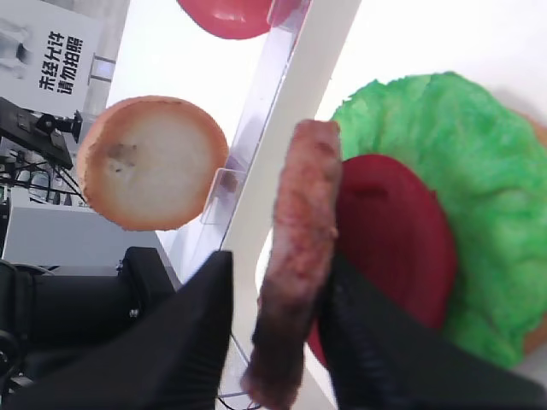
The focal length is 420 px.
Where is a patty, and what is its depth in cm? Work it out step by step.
Position in the image: (299, 257)
Endpoints: (269, 259), (329, 270)
Size in the image = sqrt((329 - 269)**2 + (270 - 259)**2) = 61 px
Physical size ~ 1.5 cm
Depth = focal length * physical size / size in the image = 420 * 1.5 / 61 = 10.3 cm
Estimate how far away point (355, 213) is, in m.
0.162
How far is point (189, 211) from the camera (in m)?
0.293
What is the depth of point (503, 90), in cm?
14.9
